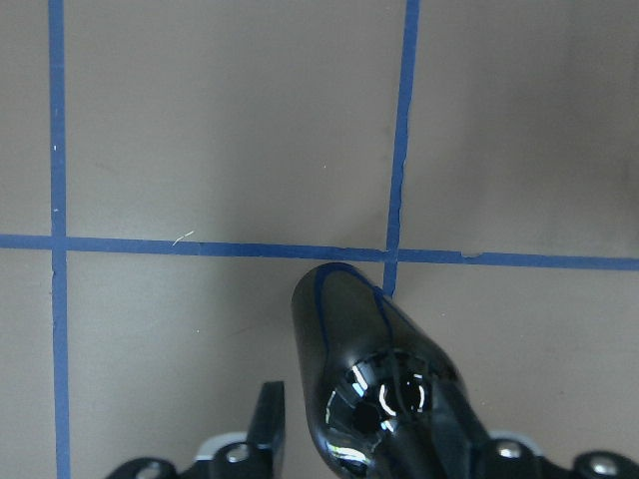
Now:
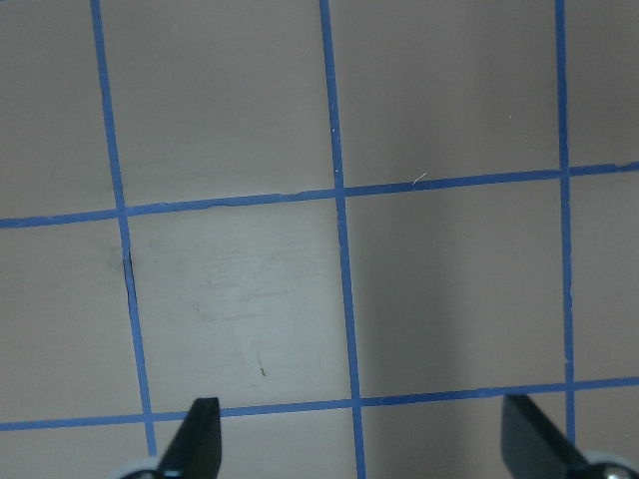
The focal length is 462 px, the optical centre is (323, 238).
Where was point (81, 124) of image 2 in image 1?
out of view
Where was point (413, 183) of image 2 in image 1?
[174, 242]
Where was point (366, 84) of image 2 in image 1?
[113, 85]
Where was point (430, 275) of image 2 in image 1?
[188, 377]
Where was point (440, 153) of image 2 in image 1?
[218, 204]
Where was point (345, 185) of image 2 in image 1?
[69, 233]
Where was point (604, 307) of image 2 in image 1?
hidden
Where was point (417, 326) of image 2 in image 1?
[163, 445]
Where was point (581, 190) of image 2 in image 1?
[412, 279]
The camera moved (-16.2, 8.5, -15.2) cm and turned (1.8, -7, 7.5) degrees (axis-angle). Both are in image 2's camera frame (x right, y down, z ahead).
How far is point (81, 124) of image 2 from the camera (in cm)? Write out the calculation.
Match in image 1: out of view, so can't triangulate
Estimated depth ≈ 49.7 cm
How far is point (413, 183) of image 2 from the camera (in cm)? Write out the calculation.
Match in image 1: (174, 242)
Lens distortion: small
Without the rotation = (174, 242) rotated by (-1.8, 7, -7.5) degrees = (237, 271)
Parallax in x = 237 - 413 = -176 px
Pixels from centre = 237 - 323 = -86 px
Depth = (focal length * move right - pixels from centre * move ahead) / parallax = (462 * (-16.2) - (-86) * (-15.2)) / (-176) = (-7484.4 - 1307.2) / (-176) = -8791.6 / (-176) = 50.0 cm
